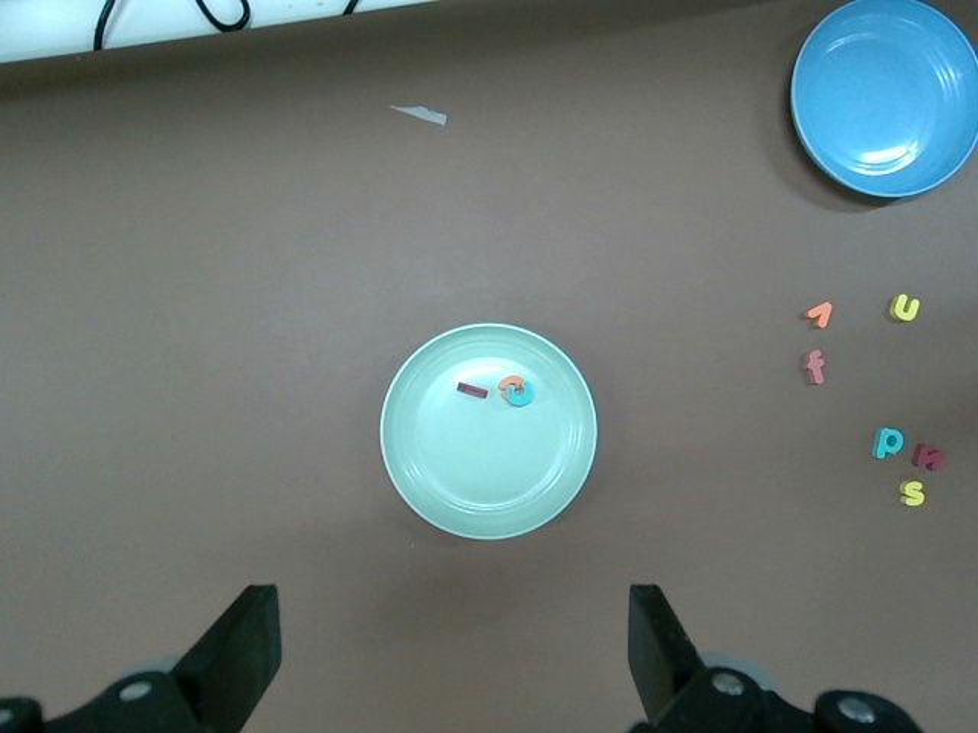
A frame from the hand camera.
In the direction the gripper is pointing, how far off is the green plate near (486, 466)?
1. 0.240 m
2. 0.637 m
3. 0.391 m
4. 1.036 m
3
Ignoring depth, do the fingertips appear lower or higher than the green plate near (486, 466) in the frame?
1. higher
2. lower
2
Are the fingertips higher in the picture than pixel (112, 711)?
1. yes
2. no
1
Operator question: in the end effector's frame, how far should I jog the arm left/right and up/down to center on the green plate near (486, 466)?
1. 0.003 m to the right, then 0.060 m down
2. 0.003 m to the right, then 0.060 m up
1
